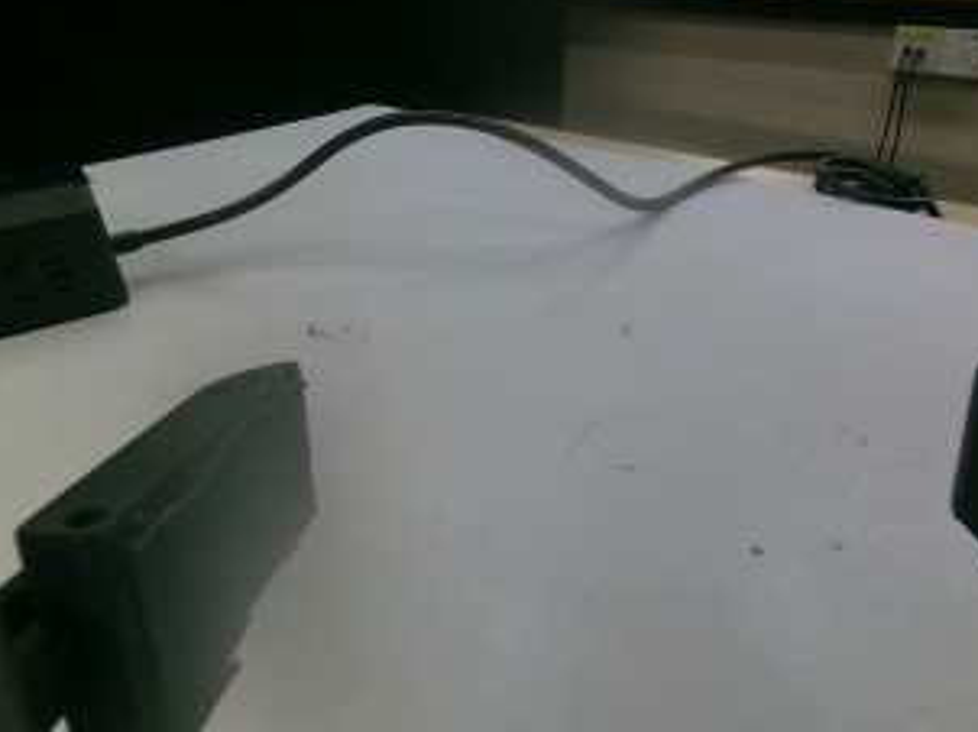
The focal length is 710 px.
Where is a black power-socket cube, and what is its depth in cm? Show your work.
Position in the image: (14, 238)
Edges: (3, 184), (38, 325)
Span in the image = sqrt((38 - 3)^2 + (325 - 184)^2) = 145 px
Actual span: about 5.8 cm
Depth = focal length * actual span / span in the image = 710 * 5.8 / 145 = 28.4 cm
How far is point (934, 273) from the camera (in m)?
0.337
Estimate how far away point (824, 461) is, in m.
0.217
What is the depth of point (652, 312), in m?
0.306
